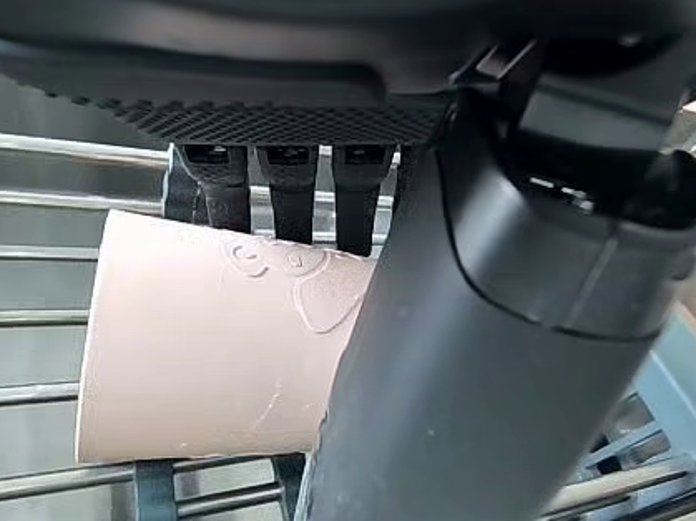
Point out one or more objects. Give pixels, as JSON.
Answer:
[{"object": "pink cup", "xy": [220, 359]}]

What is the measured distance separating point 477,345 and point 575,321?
1.2cm

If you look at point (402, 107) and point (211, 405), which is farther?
point (211, 405)

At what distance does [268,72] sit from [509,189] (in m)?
0.03

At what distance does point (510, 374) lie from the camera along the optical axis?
6.8cm

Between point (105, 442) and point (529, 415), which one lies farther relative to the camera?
point (105, 442)

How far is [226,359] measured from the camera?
0.12 metres

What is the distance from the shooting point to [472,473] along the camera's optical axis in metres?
0.08

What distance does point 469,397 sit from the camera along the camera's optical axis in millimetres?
72

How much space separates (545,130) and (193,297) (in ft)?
0.29

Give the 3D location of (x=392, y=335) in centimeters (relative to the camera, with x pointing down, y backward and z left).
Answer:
(1.1, -7.7, -0.7)

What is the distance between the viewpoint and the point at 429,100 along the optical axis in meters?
0.07

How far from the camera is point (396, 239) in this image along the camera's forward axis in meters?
0.08

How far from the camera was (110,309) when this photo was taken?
0.11m

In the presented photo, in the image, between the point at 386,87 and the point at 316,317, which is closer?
the point at 386,87

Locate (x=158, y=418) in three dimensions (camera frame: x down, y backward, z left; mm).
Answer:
(37, -118, 44)

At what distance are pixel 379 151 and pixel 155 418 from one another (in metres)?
0.09

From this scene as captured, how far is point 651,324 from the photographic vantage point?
0.06 metres
